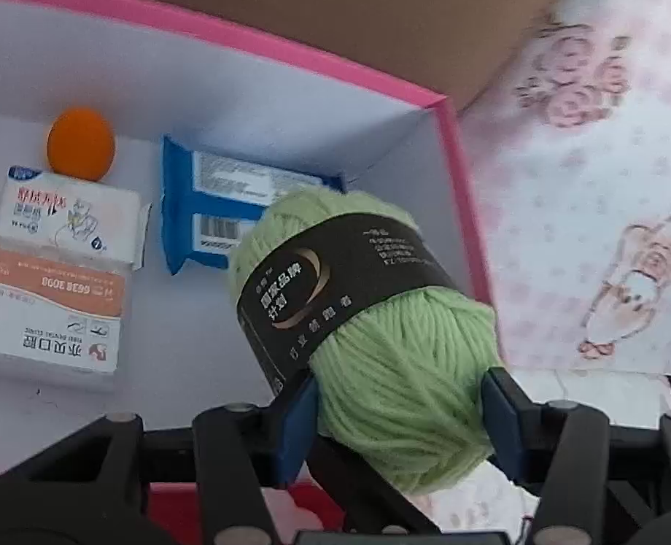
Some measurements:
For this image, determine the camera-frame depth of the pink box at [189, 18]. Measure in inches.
Close to 9.2 inches.

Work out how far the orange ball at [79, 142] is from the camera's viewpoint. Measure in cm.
Maybe 25.9 centimetres.

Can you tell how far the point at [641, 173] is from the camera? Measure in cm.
It's about 35.0 centimetres away.

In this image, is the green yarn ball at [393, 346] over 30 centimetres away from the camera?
No.

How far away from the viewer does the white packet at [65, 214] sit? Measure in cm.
I'd say 25.5 centimetres.

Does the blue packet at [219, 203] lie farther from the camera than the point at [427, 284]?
Yes.

